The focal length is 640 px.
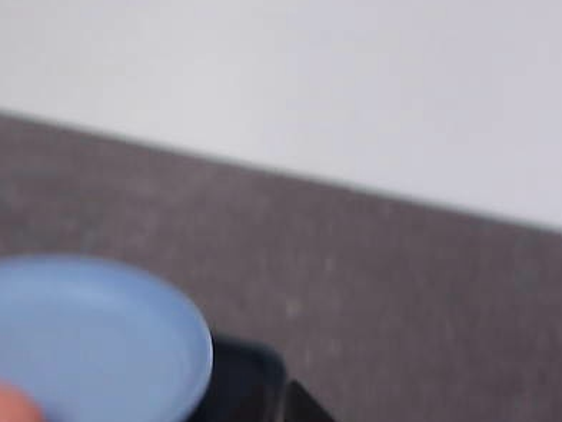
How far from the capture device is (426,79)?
2.304 ft

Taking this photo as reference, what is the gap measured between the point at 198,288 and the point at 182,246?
0.067 metres

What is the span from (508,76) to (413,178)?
14.5cm

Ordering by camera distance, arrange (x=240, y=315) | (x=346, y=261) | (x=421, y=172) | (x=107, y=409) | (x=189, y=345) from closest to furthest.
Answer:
(x=107, y=409), (x=189, y=345), (x=240, y=315), (x=346, y=261), (x=421, y=172)

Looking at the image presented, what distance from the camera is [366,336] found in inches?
19.15

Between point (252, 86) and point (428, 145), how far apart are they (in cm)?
20.9

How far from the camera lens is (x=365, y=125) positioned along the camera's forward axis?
734mm

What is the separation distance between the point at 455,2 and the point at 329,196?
23.5cm

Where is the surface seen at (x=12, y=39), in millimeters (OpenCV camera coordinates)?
(-320, -204, 784)

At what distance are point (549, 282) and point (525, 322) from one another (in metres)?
0.090

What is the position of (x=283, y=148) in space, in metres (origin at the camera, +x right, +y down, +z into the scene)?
(0.003, -0.074, 0.763)

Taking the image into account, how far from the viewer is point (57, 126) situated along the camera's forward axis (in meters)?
0.793

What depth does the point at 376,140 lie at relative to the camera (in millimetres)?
738

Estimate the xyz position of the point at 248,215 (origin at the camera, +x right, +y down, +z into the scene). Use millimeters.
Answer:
(-33, 4, 646)

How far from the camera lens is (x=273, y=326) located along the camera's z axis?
481mm

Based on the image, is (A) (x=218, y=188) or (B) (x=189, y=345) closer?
(B) (x=189, y=345)

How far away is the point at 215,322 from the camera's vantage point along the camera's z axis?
47.4 centimetres

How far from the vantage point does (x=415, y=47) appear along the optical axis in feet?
2.273

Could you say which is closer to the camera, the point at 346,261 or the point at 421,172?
the point at 346,261

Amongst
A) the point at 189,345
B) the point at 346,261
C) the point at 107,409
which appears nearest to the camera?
the point at 107,409

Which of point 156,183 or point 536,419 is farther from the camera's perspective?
point 156,183

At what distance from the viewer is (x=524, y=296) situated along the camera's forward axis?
57.8cm

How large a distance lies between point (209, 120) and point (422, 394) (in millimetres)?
445
